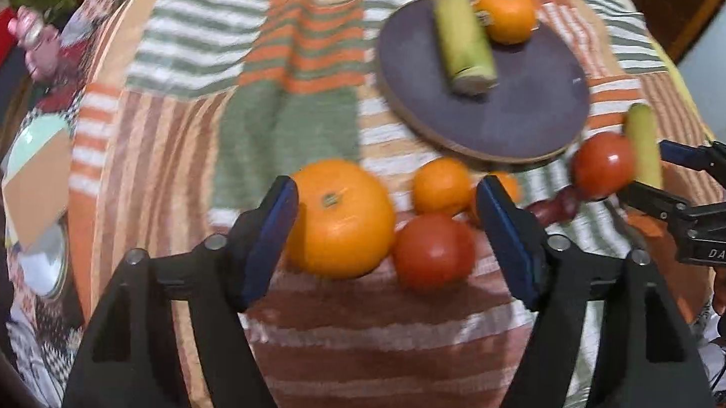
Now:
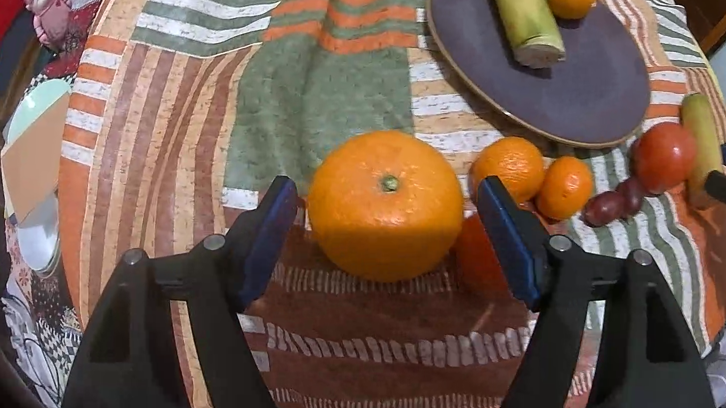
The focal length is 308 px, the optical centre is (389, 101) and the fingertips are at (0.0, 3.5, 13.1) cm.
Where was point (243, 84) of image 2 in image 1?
[222, 125]
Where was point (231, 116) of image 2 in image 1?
[213, 151]
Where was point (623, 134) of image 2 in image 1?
[557, 148]
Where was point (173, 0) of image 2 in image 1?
[160, 50]
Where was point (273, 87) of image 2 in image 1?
[246, 127]
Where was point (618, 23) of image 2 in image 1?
[562, 42]
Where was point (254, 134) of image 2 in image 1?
[232, 165]
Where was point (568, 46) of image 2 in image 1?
[504, 72]
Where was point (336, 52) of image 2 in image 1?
[297, 93]
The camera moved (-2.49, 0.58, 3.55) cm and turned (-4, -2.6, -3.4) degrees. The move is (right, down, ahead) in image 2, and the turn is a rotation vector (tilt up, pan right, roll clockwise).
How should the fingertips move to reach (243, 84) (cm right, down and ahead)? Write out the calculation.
Match in image 1: (222, 125)
Lens distortion: too large to triangulate
Depth by eye ≈ 16.1 cm
Right of the camera ≈ -8.3 cm
Down from the camera ≈ -0.9 cm
From the fingertips = (right, down, depth) − fingertips = (-8.3, -0.9, 16.1) − (0.0, 3.5, 13.1) = (-8.3, -4.4, 3.0) cm
Between the fingers? no
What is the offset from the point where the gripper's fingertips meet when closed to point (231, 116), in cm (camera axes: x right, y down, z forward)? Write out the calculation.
Match in image 1: (213, 151)
Lens distortion: too large to triangulate
Depth by eye ≈ 15.3 cm
Right of the camera ≈ -8.6 cm
Down from the camera ≈ 0.8 cm
From the fingertips = (right, down, depth) − fingertips = (-8.6, 0.8, 15.3) − (0.0, 3.5, 13.1) = (-8.6, -2.7, 2.2) cm
Between the fingers? no
